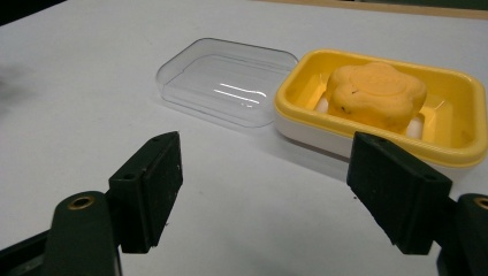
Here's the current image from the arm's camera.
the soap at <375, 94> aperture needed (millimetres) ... 62
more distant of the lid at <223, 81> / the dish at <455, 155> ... lid
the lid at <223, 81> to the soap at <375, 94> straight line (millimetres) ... 153
